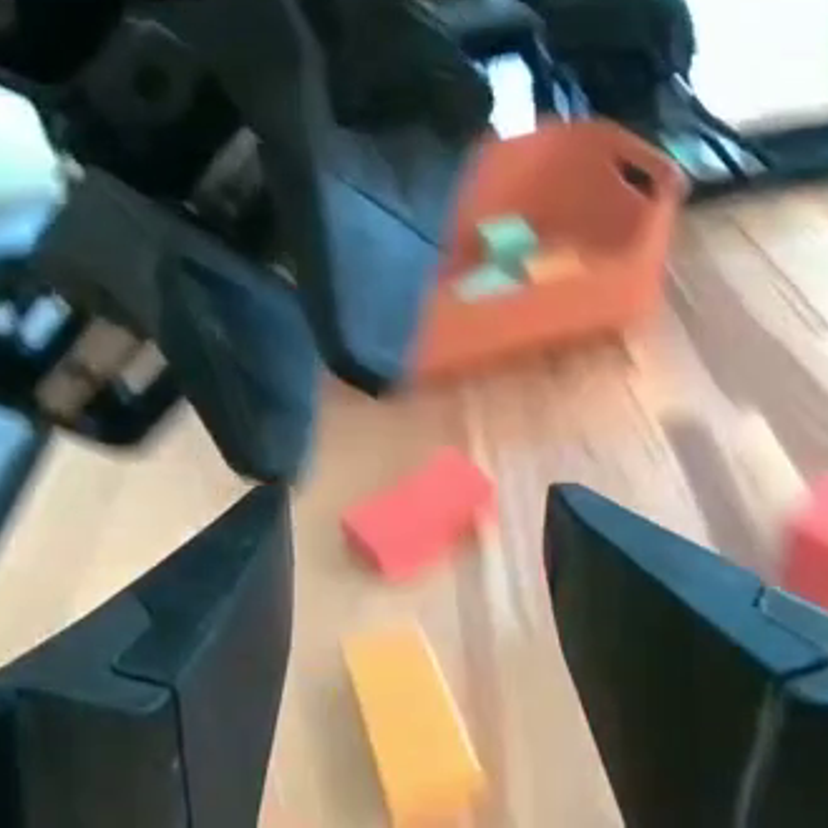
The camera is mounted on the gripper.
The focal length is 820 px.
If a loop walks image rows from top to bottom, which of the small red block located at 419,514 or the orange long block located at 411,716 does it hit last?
The orange long block.

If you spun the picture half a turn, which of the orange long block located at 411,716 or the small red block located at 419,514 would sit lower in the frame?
The small red block.

